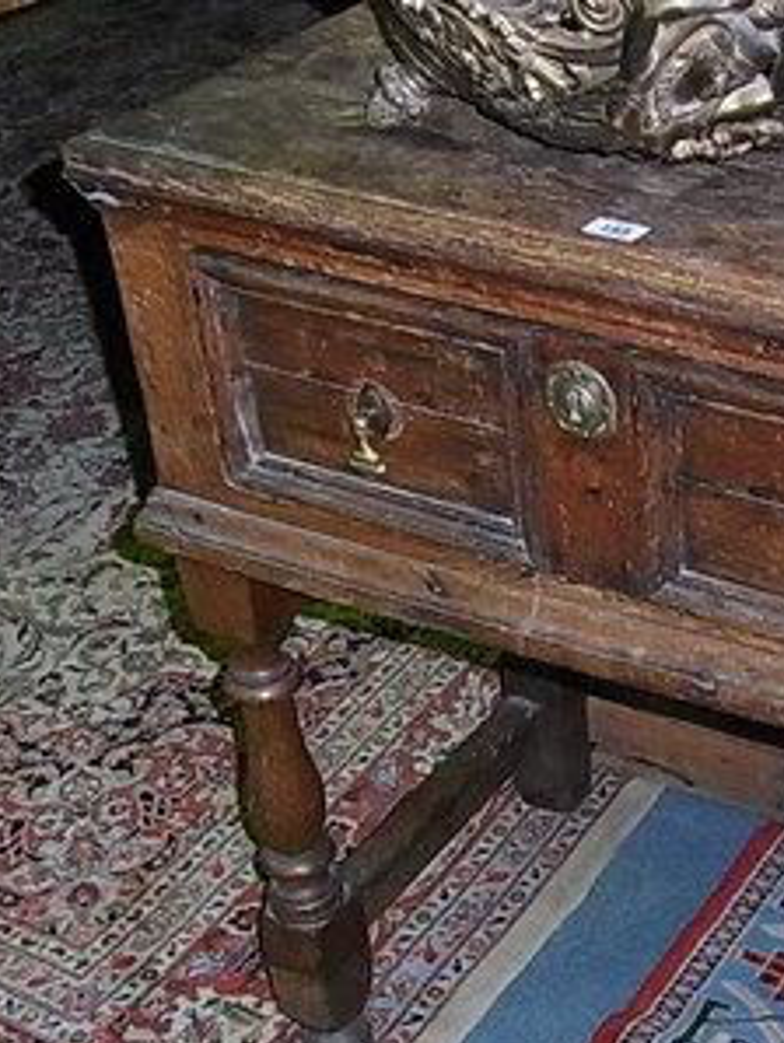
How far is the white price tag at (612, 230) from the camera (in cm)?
137.2
